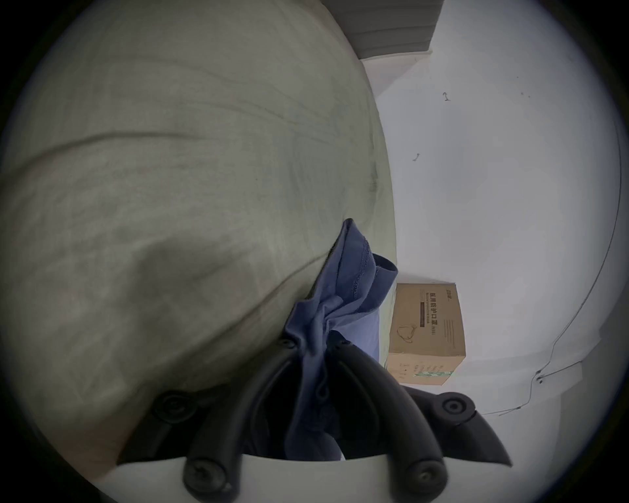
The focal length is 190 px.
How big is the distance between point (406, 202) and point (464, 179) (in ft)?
1.283

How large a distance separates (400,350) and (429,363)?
0.708 ft

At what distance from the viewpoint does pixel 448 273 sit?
1.124 metres

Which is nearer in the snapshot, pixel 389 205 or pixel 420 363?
pixel 389 205

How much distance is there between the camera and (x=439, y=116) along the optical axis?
0.652m

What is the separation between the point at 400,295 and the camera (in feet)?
4.089

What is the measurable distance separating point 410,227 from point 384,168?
602 mm

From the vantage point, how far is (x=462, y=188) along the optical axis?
806mm

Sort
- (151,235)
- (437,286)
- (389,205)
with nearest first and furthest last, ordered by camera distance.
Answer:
(151,235) → (389,205) → (437,286)

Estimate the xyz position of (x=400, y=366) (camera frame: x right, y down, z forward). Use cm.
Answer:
(53.5, 71.7, 94.7)

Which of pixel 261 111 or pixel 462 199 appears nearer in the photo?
pixel 261 111

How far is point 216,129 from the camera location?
6.4 centimetres

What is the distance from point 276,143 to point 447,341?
122.5cm

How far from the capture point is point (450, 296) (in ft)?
3.564

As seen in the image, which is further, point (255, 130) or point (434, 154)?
point (434, 154)

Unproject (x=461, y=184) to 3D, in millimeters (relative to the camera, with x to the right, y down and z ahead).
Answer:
(832, -385, 797)

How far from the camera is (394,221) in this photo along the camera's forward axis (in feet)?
3.342

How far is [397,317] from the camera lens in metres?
1.098

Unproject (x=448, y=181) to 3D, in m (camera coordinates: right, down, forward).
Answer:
(0.759, -0.401, 0.828)

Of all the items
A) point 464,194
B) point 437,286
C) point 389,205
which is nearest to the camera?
point 389,205

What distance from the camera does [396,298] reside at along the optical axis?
1240mm

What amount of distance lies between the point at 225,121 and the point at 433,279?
149.9cm

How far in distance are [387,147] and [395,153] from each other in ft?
0.190
